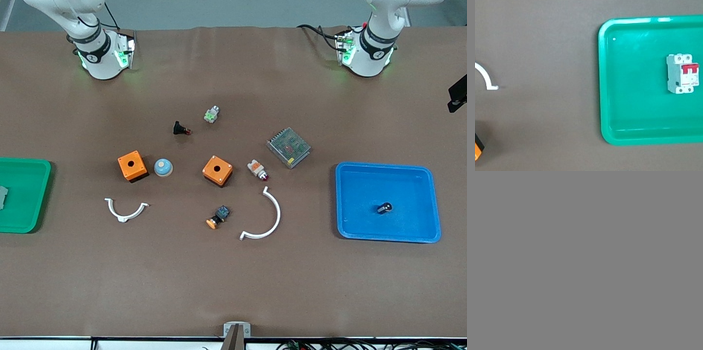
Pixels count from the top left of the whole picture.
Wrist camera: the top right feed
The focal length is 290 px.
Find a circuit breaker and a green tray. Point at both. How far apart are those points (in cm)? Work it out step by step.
Circuit breaker: at (682, 73), depth ≈ 55.0 cm
Green tray: at (631, 109), depth ≈ 62.0 cm
Gap in the image plane ≈ 11.1 cm
Depth gap = 62.0 − 55.0 = 7.0 cm
Total distance = √(gap in the image plane² + depth gap²) = √(11.1² + 7.0²) = 13.1 cm
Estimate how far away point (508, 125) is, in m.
0.62
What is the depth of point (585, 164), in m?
0.63
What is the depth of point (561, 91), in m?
0.62
